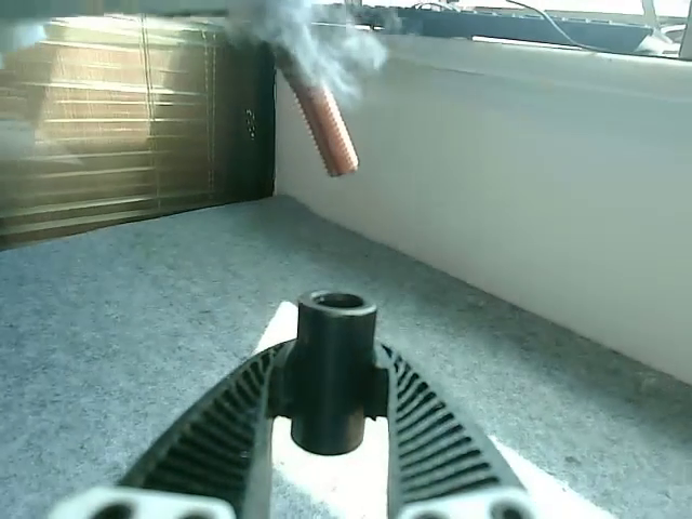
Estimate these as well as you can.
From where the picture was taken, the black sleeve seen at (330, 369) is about 10.9 cm away.
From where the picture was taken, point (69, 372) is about 39.7 cm away.
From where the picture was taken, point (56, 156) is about 62.4 cm away.
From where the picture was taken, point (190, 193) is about 75.5 cm away.
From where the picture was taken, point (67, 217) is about 64.8 cm away.
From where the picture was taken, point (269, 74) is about 77.2 cm away.
